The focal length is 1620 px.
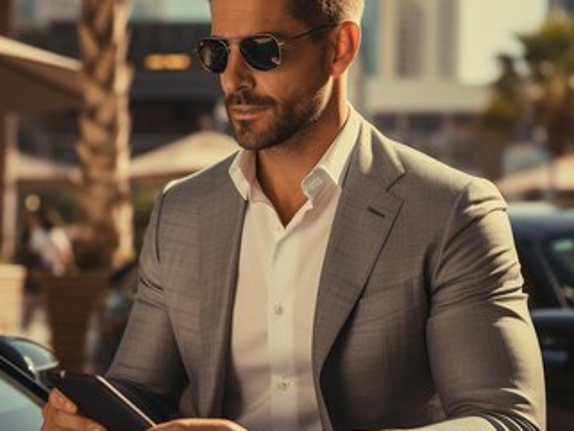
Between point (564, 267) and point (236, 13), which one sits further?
point (564, 267)

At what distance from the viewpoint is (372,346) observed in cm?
276

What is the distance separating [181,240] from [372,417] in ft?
1.70

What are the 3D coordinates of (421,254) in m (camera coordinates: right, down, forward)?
(0.23, 0.07, 2.78)

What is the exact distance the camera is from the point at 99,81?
14.6 metres

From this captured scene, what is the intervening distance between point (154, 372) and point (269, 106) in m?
0.54

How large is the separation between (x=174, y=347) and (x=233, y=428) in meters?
0.72

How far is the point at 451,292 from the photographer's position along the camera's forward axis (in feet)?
8.89

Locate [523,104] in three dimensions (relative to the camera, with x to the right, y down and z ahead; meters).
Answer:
(7.00, -3.29, 48.92)

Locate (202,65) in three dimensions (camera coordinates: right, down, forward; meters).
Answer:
(-0.15, -0.26, 2.86)

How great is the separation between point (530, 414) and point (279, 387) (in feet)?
1.52

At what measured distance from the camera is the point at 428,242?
2.78 metres

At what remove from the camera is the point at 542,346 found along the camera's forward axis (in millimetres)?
5718

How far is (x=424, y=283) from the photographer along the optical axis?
109 inches

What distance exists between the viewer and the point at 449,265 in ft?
8.95

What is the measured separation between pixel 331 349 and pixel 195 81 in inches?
2226

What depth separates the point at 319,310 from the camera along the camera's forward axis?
9.17 ft

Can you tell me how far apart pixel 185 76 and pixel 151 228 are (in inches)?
2240

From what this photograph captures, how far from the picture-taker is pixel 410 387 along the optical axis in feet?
9.16

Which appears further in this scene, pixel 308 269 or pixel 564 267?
pixel 564 267
